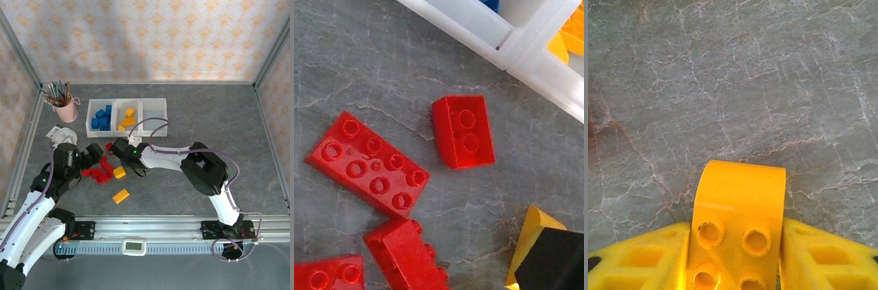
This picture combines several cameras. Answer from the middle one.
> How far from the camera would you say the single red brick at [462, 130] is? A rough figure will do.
10 in
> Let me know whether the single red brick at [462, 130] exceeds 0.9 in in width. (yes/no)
Yes
